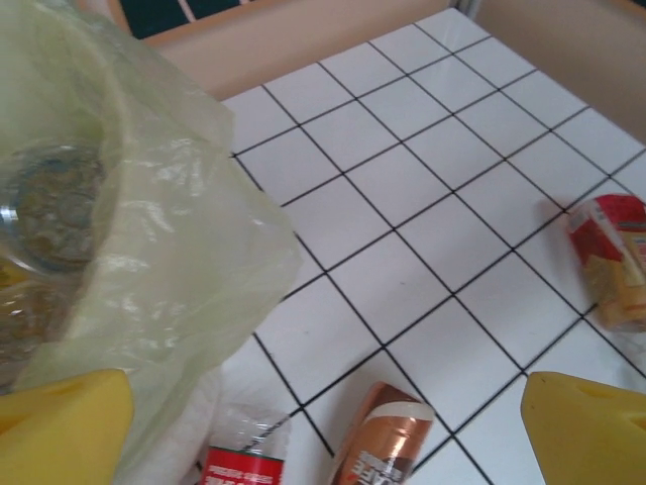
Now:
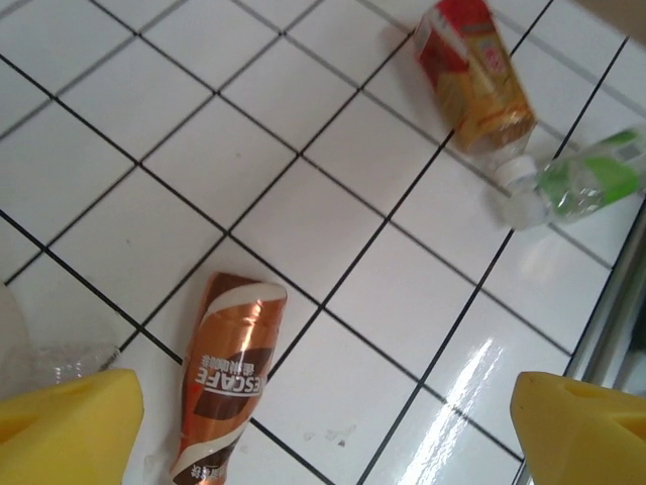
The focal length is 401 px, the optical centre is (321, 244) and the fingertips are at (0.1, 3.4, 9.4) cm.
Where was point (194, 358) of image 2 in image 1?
[352, 450]
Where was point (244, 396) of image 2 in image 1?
out of view
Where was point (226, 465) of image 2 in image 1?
out of view
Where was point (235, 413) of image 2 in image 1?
out of view
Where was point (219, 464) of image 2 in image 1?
out of view
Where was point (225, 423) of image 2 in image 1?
out of view
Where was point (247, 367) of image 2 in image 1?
[396, 472]
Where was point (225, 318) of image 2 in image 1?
[384, 424]
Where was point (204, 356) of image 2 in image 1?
[363, 451]
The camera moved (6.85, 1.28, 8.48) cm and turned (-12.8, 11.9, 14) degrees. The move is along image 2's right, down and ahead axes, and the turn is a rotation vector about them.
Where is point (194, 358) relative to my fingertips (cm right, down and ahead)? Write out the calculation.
In image 1: (352, 450)
Lens distortion: small
Without the rotation = (352, 450) rotated by (12.8, -11.9, -14) degrees = (304, 344)
Disparity in x = 304 − 194 = 110 px
Pixels from centre = 304 − 321 = -17 px
Depth = (focal length × move right − pixels from centre × move ahead) ÷ disparity = (401 × 6.85 − (-17) × 8.48) ÷ 110 = (2746.85 − (-144.16)) ÷ 110 = 2891.01 ÷ 110 = 26.3 cm
Right of the camera = (x − centre x) × depth ÷ focal length = (194 − 321) × 26.3 ÷ 401 = -8.3 cm
Down from the camera = (y − centre y) × depth ÷ focal length = (358 − 244) × 26.3 ÷ 401 = 7.5 cm
Offset = (right, down, depth) − fingertips = (-8.3, 7.5, 26.3) − (0.1, 3.4, 9.4) = (-8.4, 4.1, 16.9) cm
Would the fingertips close on that exact spot? no
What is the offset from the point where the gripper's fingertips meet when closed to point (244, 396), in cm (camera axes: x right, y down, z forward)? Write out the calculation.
In image 1: out of view, so can't triangulate
Depth by eye ≈ 25.1 cm
Right of the camera = (x − centre x) × depth ÷ focal length = (244 − 321) × 25.1 ÷ 401 = -4.8 cm
Down from the camera = (y − centre y) × depth ÷ focal length = (396 − 244) × 25.1 ÷ 401 = 9.5 cm
Offset = (right, down, depth) − fingertips = (-4.8, 9.5, 25.1) − (0.1, 3.4, 9.4) = (-4.9, 6.1, 15.7) cm
Would the fingertips close on that exact spot? no
